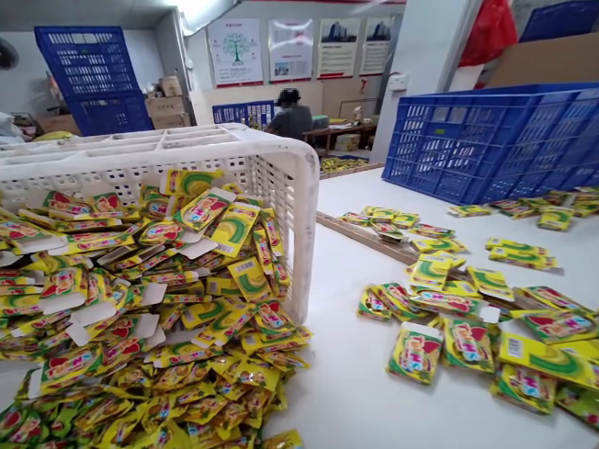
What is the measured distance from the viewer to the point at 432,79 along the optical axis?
5.700 ft

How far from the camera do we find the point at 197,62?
13.214ft

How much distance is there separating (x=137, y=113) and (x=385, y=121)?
5.261 feet

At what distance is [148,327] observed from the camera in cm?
41.8

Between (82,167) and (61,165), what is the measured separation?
0.75 inches

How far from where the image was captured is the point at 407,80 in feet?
6.069

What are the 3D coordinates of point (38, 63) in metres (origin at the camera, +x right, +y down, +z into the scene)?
(-3.780, -3.114, 3.860)

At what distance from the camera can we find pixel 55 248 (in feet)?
1.217

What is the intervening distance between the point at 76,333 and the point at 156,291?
14.0 cm

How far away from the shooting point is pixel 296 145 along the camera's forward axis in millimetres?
303

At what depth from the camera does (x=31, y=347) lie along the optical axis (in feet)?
1.265

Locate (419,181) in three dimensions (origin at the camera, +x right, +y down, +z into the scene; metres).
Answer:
(0.463, -0.218, 1.322)

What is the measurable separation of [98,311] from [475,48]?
2001 millimetres

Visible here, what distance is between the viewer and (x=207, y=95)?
4491 millimetres

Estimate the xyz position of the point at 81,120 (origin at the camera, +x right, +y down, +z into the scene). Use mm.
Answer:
(-1478, -948, 1818)

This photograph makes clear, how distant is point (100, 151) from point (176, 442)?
19.04 inches

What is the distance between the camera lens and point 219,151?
0.279m
